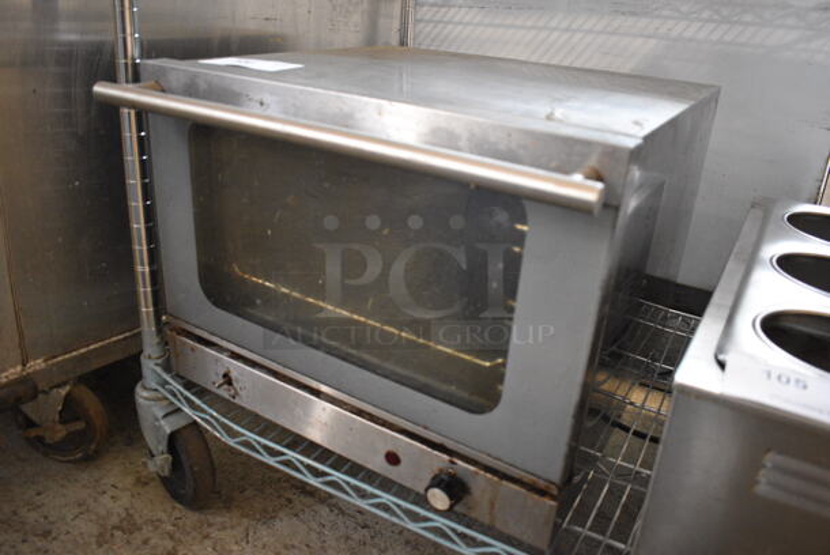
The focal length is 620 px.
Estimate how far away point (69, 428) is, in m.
0.853
